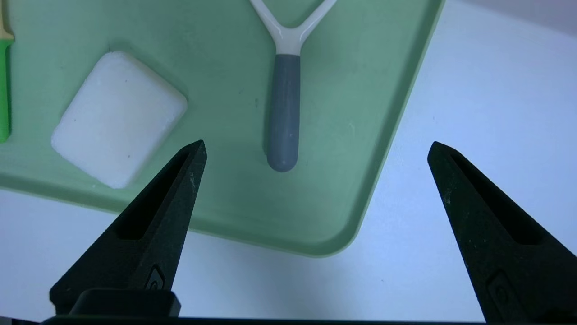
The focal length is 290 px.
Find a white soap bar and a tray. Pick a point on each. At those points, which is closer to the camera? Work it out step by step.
White soap bar: at (127, 107), depth ≈ 19.4 cm
Tray: at (293, 211), depth ≈ 25.0 cm
Compare the depths: 19.4 < 25.0
Closer: white soap bar
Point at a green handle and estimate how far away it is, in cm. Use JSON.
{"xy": [2, 136], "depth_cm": 21.4}
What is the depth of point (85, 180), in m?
0.236
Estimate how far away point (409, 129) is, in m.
0.234
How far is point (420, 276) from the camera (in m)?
0.274
